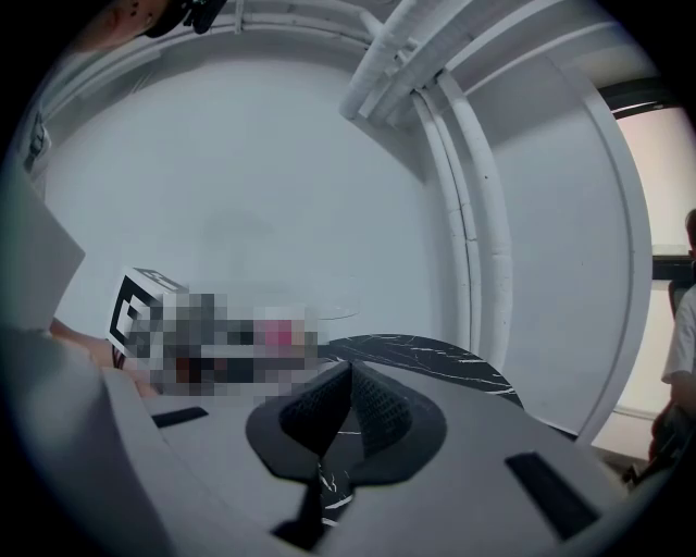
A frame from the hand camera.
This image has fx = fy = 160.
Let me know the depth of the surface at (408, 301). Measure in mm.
About 975 millimetres.

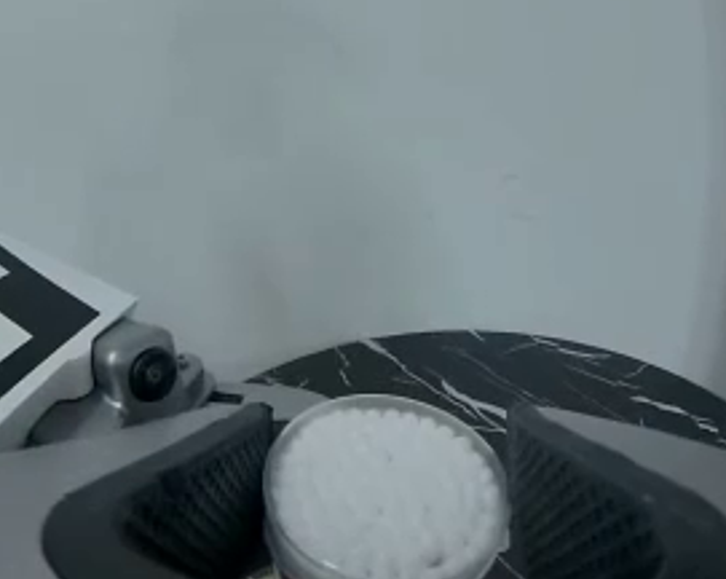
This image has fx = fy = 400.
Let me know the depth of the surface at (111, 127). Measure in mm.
About 638 millimetres.

